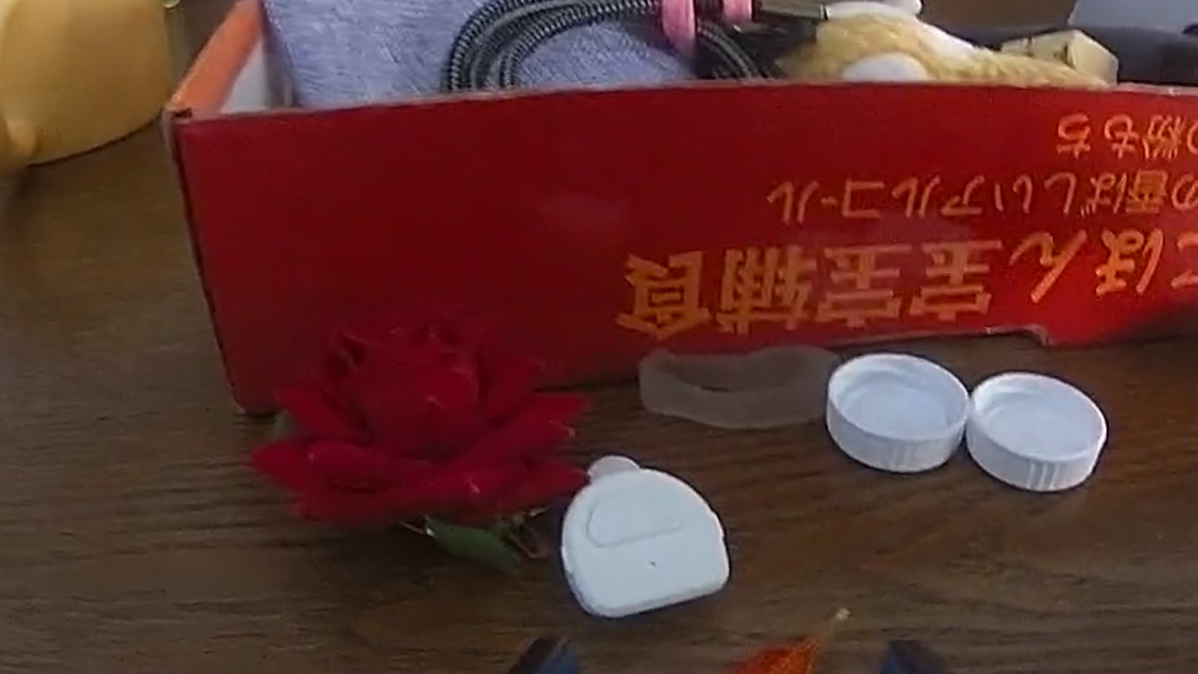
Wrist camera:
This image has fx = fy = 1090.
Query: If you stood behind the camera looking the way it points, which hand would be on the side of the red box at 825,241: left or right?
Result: right
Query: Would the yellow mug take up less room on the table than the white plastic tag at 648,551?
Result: no
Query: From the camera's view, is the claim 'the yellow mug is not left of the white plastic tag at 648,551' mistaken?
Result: yes
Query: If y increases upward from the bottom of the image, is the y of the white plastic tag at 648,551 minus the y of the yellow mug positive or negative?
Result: negative
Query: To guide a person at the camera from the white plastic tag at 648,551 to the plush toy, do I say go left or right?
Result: right
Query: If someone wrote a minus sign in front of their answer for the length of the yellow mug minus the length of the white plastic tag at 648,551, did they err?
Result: yes
